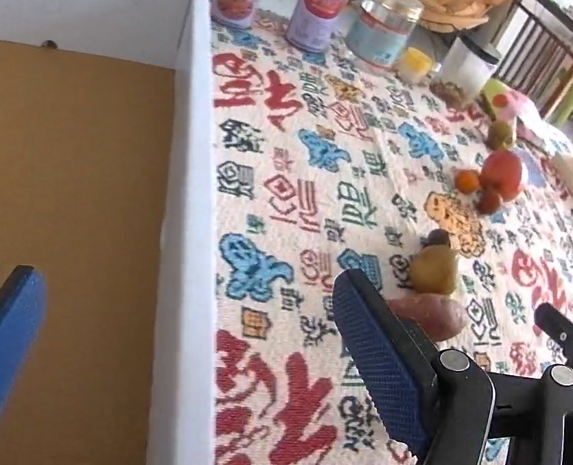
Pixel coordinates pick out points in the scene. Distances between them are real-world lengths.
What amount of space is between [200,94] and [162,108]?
136mm

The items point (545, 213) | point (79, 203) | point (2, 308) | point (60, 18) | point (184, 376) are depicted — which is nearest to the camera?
point (2, 308)

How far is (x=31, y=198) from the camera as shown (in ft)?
0.88

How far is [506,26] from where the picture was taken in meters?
2.16

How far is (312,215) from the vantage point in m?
0.38

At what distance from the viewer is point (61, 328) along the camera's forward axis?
9.09 inches

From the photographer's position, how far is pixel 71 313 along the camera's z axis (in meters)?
0.24

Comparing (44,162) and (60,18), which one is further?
(60,18)

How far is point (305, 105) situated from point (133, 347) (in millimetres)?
346

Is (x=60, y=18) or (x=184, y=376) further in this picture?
(x=60, y=18)

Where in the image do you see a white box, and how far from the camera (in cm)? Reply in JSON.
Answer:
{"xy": [191, 143], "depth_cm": 23.3}

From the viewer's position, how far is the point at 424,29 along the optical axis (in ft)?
7.78

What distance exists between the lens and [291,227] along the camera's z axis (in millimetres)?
363

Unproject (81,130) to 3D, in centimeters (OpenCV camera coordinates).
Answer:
(-17.4, -8.5, 32.3)

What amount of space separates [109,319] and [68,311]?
27 millimetres

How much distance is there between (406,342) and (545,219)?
61.4 cm

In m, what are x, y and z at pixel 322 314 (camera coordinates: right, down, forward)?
(0.030, 0.063, 0.325)

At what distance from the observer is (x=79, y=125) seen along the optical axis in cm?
32.5
